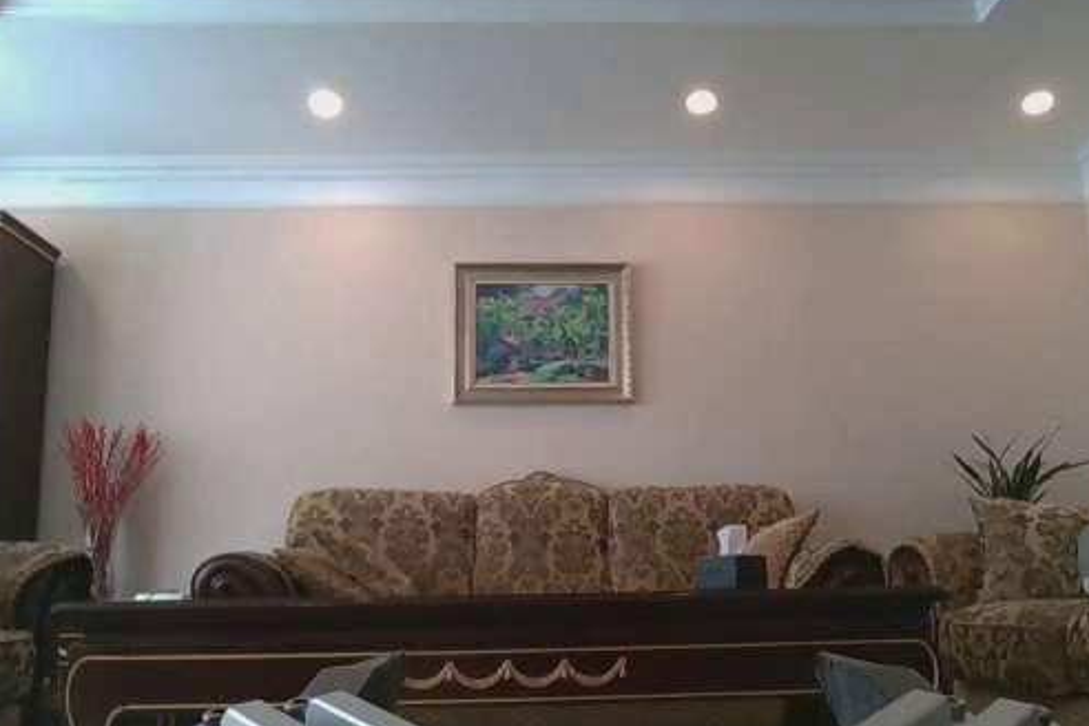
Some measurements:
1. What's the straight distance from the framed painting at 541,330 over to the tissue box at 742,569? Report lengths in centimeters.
214 centimeters
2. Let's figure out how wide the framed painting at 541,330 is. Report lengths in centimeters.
77 centimeters
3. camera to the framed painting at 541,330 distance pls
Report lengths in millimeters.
3891 millimeters
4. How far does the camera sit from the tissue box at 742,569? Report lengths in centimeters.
200 centimeters
